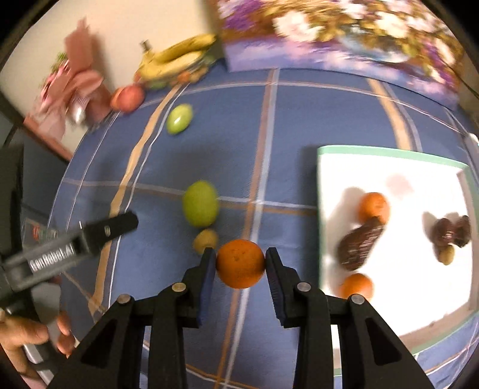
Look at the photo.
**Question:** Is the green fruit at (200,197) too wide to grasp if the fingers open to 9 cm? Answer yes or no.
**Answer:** no

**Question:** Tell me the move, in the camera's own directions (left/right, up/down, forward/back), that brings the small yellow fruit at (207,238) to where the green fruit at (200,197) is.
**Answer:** left 0.7 cm, then up 4.0 cm, then forward 0.1 cm

